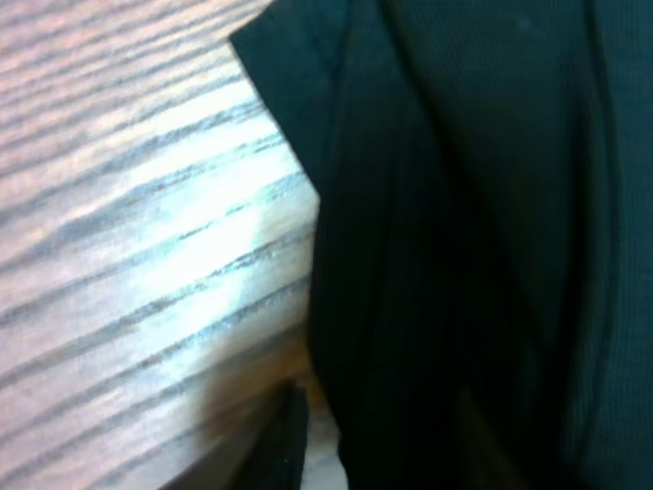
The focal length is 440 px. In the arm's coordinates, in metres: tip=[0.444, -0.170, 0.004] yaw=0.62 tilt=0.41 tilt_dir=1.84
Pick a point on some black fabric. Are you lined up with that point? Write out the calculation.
Black fabric: pixel (555, 150)
Where the gripper would land: (377, 405)
Error right in the picture ≈ 0.029 m
Error up in the picture ≈ 0.052 m
Picture right, in the arm's axes = (cos(yaw), sin(yaw)) = (cos(0.62), sin(0.62)) = (0.814, 0.581)
Picture up, in the arm's axes = (-sin(yaw), cos(yaw)) = (-0.581, 0.814)
Move = error right * picture right + error up * picture up = 0.029 * (0.814, 0.581) + 0.052 * (-0.581, 0.814) = (-0.007, 0.059) m
Target = tip + move = (0.444, -0.170) + (-0.007, 0.059) = (0.437, -0.111) m
Distance to move = sqrt((-0.007)^2 + 0.059^2) = 0.059 m
Lined up (within 0.02 m)? 0.059 >= 0.02, so no
